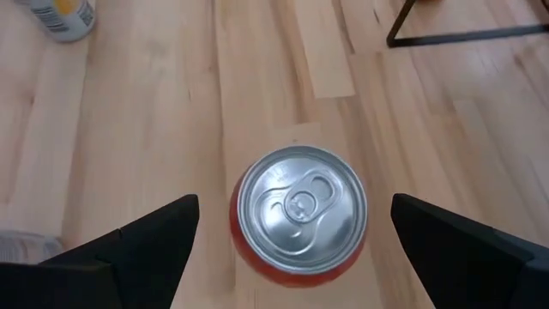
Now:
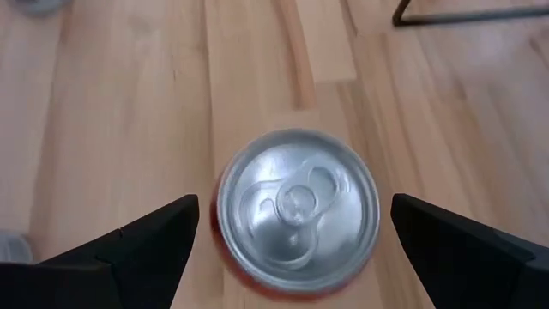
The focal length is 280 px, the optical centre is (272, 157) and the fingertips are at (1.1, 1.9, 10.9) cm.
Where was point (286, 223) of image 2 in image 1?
[292, 221]
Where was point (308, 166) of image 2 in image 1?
[310, 176]
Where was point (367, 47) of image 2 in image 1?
[364, 66]
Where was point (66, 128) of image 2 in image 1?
[93, 143]
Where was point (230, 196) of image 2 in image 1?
[247, 201]
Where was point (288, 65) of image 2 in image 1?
[292, 83]
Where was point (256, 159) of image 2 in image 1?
[267, 171]
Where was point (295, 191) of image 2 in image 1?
[299, 196]
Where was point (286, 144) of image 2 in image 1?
[292, 158]
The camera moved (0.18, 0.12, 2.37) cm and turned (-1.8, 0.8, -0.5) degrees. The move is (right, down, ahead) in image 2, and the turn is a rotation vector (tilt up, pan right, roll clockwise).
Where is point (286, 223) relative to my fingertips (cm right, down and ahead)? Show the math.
Same point in image 1: (292, 221)
Lens distortion: small
With the camera's turn undone = (292, 221) rotated by (1.8, -0.8, 0.5) degrees = (287, 212)
Parallax in y = 212 - 223 = -11 px
Pixels from centre = 212 - 157 = 55 px
Depth = (focal length × move down - pixels from centre × move ahead) / parallax = (280 × 0.12 - 55 × 2.37) / (-11) = (33.6 - 130.35) / (-11) = -96.75 / (-11) = 8.8 cm
Right of the camera = (x - centre x) × depth / focal length = (286 - 272) × 8.8 / 280 = 0.4 cm
Down from the camera = (y - centre y) × depth / focal length = (223 - 157) × 8.8 / 280 = 2.1 cm
Offset = (right, down, depth) - fingertips = (0.4, 2.1, 8.8) - (1.1, 1.9, 10.9) = (-0.7, 0.2, -2.1) cm
Between the fingers? yes
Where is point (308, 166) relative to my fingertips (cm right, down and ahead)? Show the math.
Same point in image 1: (310, 176)
Lens distortion: small
With the camera's turn undone = (310, 176) rotated by (1.8, -0.8, 0.5) degrees = (306, 167)
Parallax in x = 306 - 308 = -2 px, too small to triangulate
Estimated depth ≈ 9.6 cm
Right of the camera = (x - centre x) × depth / focal length = (308 - 272) × 9.6 / 280 = 1.2 cm
Down from the camera = (y - centre y) × depth / focal length = (166 - 157) × 9.6 / 280 = 0.3 cm
Offset = (right, down, depth) - fingertips = (1.2, 0.3, 9.6) - (1.1, 1.9, 10.9) = (0.1, -1.6, -1.3) cm
Between the fingers? no
